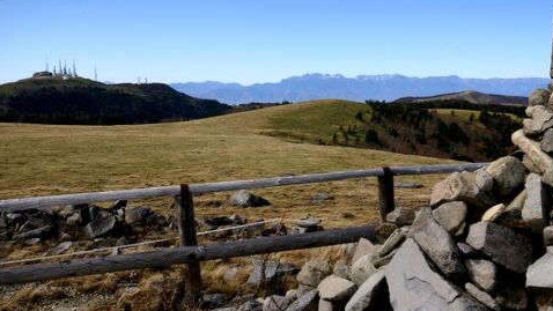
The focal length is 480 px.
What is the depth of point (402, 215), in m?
6.246
